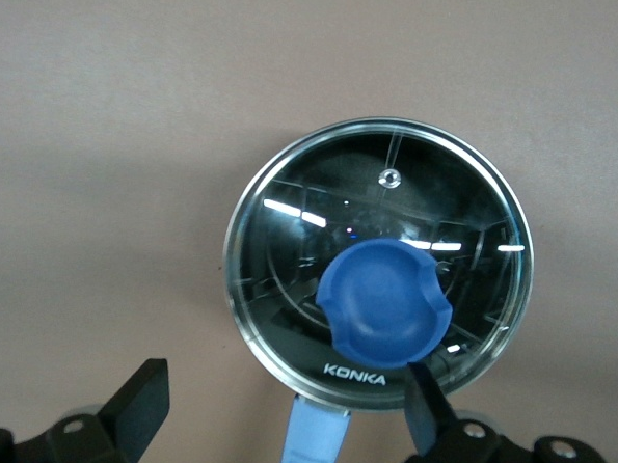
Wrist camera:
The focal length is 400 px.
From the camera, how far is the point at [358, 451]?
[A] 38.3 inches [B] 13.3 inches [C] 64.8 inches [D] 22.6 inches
[B]
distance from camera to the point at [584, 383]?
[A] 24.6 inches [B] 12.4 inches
[B]
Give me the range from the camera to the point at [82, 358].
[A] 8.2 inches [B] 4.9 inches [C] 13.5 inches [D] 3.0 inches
[C]
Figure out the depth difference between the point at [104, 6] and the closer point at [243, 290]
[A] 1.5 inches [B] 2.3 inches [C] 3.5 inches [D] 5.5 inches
[B]
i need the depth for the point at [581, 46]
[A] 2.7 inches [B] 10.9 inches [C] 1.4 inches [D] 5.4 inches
[B]
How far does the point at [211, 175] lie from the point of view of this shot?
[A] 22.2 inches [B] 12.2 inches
[B]
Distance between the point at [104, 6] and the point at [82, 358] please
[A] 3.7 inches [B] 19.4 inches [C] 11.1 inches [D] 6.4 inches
[C]
